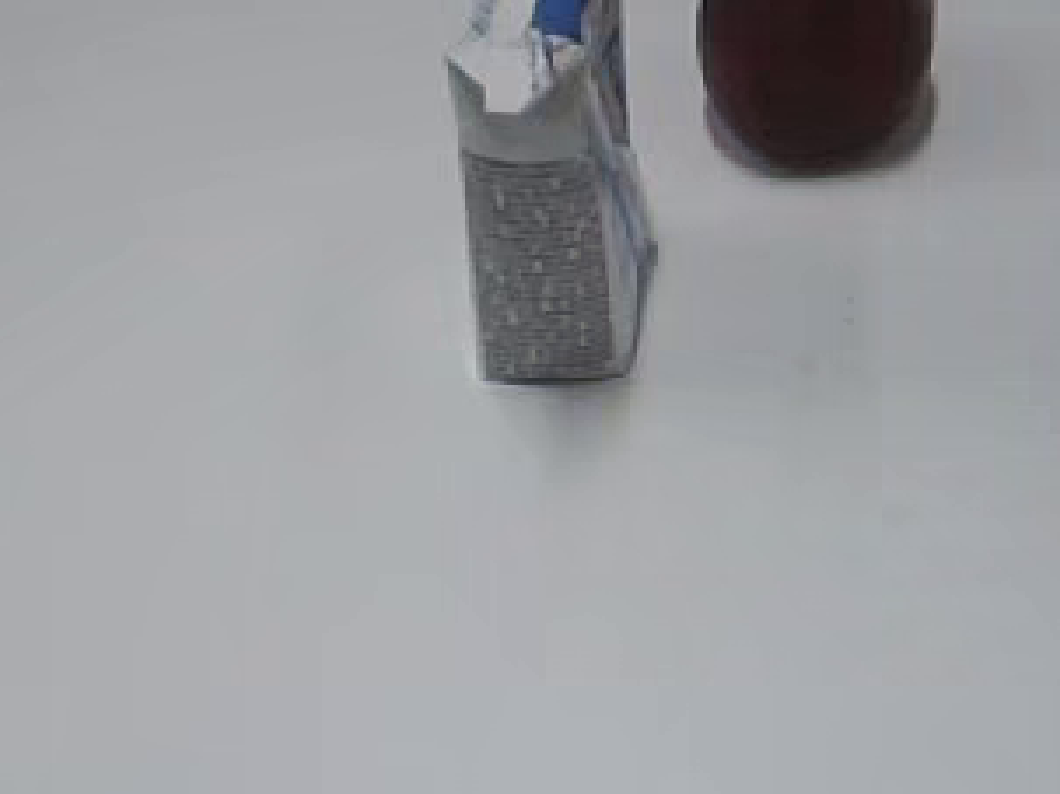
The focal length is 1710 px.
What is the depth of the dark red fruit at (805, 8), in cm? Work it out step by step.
Real size ≈ 6.7 cm
Edges: (697, 8), (932, 8)
Size in pixels = 932 − 697 = 235 px
Distance = focal length × real size / size in pixels = 1710 × 6.7 / 235 = 48.8 cm
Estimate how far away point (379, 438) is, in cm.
43.8
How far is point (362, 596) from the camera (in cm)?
40.2
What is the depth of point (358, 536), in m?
0.415
